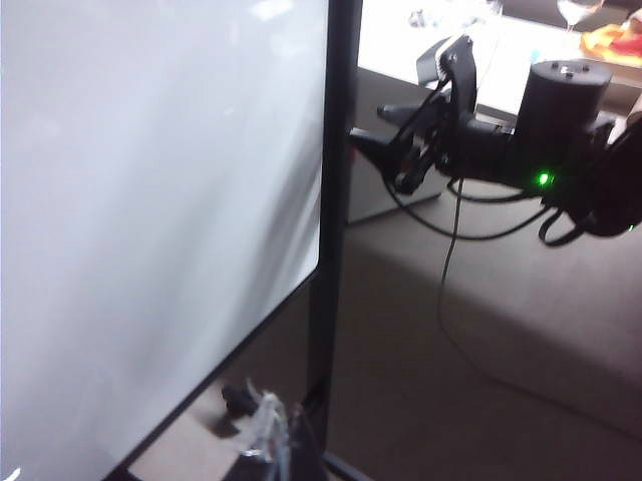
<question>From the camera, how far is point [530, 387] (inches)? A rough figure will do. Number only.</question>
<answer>50</answer>
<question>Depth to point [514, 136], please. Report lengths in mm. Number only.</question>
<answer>409</answer>
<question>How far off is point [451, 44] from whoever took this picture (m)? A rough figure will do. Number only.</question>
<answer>0.40</answer>
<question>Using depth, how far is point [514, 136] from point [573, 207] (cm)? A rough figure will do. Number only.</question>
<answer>8</answer>
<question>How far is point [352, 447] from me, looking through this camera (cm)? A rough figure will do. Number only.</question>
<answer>113</answer>
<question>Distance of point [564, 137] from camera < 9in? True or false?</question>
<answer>False</answer>
